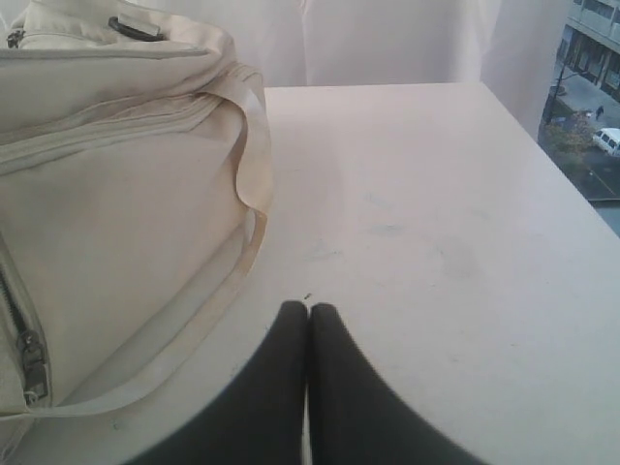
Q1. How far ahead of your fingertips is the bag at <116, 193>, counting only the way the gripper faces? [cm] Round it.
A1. I'd say 13 cm.

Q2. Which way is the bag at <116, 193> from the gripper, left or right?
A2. From what I can see, left.

